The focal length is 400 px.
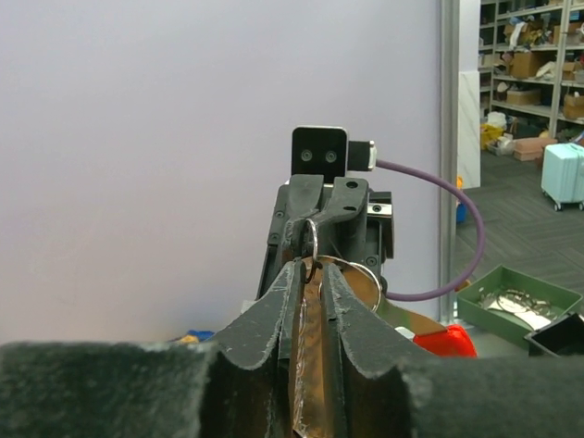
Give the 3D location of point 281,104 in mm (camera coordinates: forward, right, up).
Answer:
(751, -18, 214)

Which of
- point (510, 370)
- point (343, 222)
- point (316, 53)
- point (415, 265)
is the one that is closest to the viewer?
point (510, 370)

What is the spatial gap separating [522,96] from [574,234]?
10.592 feet

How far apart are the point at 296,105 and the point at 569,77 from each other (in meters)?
5.189

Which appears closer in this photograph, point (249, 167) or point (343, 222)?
point (343, 222)

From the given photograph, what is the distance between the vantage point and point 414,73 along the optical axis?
0.743 metres

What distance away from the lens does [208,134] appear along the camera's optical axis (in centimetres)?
76.3

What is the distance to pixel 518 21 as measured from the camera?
17.595 ft

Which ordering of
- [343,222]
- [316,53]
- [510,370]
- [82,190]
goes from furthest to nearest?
[82,190] > [316,53] > [343,222] > [510,370]

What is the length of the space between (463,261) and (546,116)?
3.288 meters

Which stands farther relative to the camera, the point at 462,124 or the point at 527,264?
the point at 462,124

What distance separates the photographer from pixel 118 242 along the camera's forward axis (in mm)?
829

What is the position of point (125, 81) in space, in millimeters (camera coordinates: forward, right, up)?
(722, -293, 243)

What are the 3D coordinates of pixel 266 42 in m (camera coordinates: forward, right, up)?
(0.713, -0.045, 0.312)

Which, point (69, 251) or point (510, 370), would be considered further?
point (69, 251)

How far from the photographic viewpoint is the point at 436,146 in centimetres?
79.5

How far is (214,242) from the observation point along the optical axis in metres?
0.842

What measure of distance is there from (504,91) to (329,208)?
21.765 feet

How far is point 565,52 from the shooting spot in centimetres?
450.6

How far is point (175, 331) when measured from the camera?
0.912 m

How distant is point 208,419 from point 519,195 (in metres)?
4.245

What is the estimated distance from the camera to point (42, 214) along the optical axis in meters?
0.799

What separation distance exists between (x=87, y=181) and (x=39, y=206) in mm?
109
